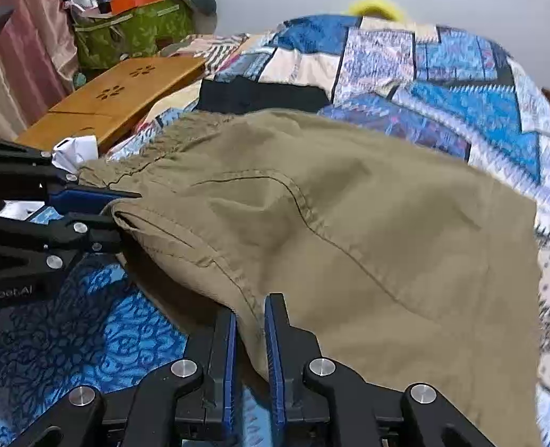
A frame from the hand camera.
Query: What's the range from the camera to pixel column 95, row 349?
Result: 5.5 in
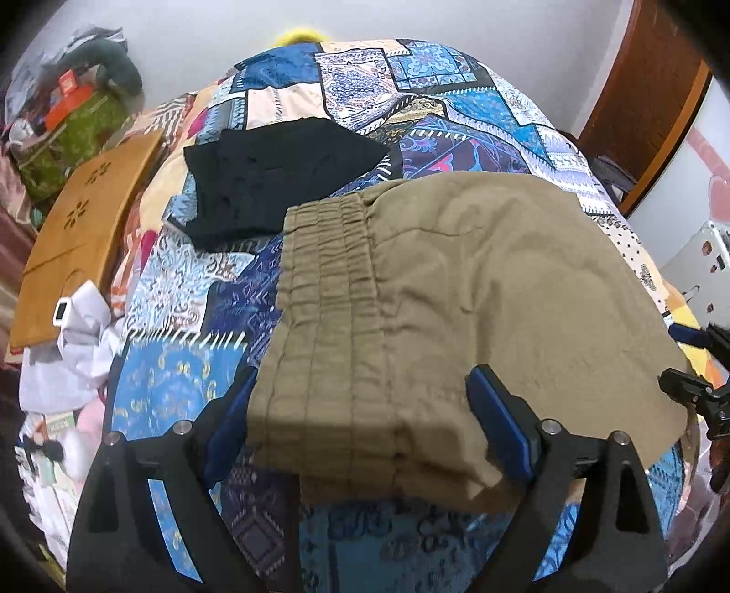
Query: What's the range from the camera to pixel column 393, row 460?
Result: 3.4 in
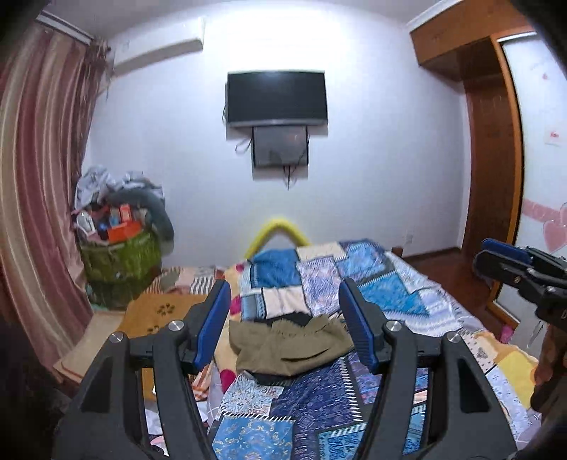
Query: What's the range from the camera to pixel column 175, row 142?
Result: 56.7 in
